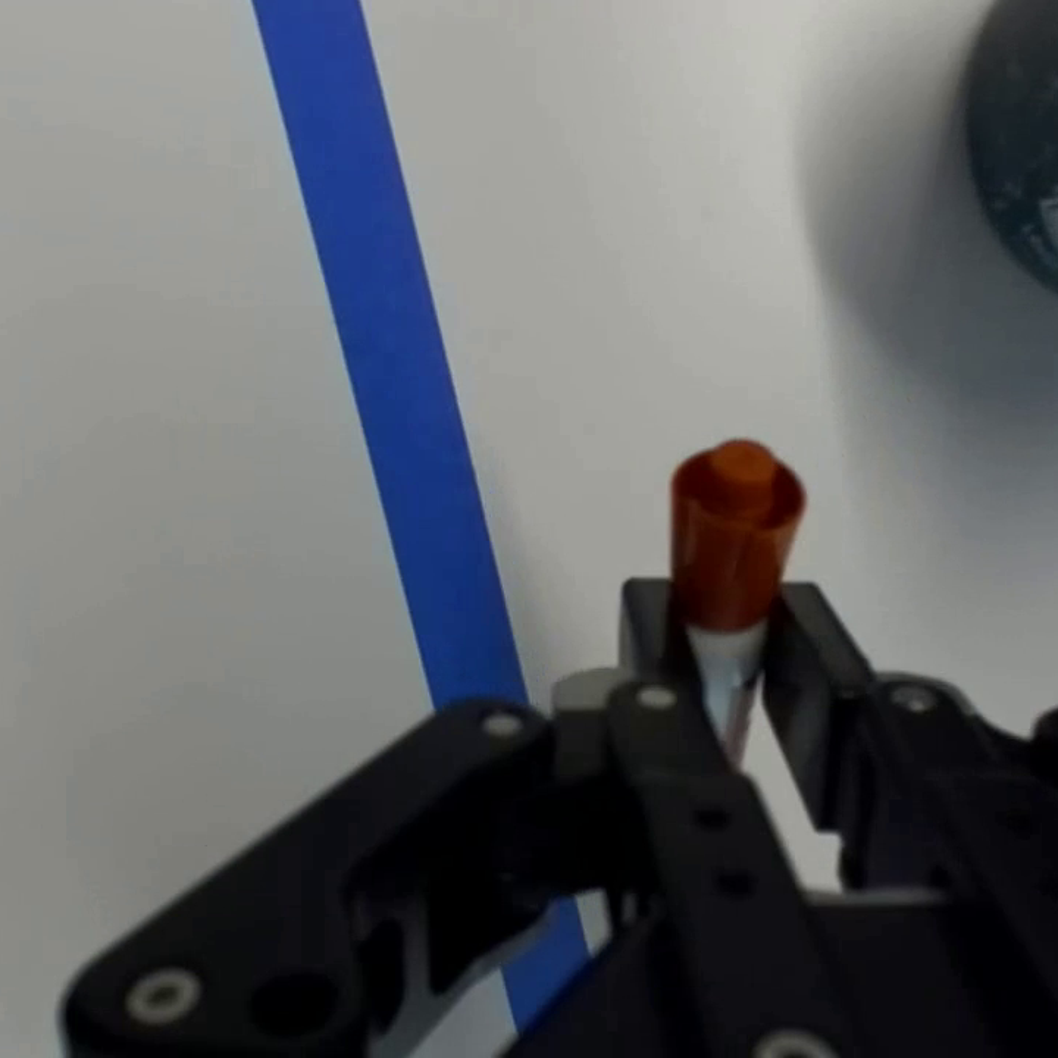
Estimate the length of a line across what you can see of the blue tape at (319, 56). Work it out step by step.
Physical span: about 2.3 cm
Edges: (345, 361), (439, 336)
Apparent span = sqrt((439 - 345)^2 + (361 - 336)^2) = 97 px
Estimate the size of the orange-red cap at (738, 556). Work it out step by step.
Physical span: about 2.8 cm
Edges: (738, 440), (738, 629)
Apparent span = 629 - 440 = 189 px
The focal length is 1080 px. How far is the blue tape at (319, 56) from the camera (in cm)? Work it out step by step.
Depth = focal length * physical span / apparent span = 1080 * 2.3 / 97 = 25.6 cm
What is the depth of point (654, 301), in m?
0.249
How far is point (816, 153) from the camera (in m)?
0.244
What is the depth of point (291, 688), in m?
0.265
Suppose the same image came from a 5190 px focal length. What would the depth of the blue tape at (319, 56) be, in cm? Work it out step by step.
Depth = focal length * physical span / apparent span = 5190 * 2.3 / 97 = 123.1 cm
